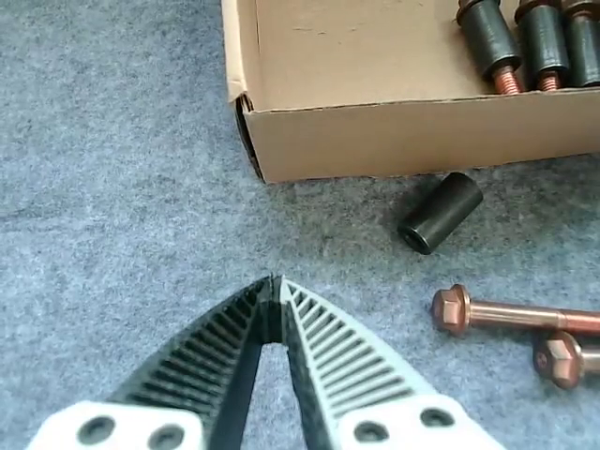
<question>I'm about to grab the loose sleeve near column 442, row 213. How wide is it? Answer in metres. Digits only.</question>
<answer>0.017</answer>
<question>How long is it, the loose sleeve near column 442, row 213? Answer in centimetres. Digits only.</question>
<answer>3.7</answer>
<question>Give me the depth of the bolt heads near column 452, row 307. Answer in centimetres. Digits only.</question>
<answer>15.9</answer>
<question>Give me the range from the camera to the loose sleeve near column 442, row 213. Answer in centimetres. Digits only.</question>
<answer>16.8</answer>
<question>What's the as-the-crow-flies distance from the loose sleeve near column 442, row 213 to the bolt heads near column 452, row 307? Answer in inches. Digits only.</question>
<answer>1.5</answer>
